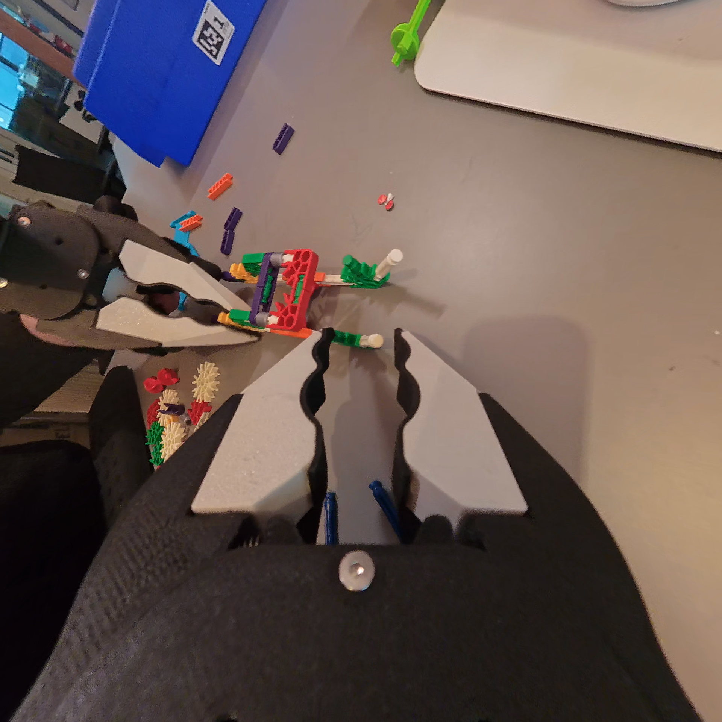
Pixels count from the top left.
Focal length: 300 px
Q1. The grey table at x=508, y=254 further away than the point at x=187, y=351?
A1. No.

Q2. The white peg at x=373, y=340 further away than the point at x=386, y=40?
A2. No.

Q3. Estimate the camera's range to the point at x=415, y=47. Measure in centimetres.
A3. 18.7

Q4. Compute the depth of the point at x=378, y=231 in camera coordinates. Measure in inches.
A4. 7.5

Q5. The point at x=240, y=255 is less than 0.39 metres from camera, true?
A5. Yes.

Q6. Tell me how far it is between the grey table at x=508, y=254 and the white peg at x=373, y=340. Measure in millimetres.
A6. 77

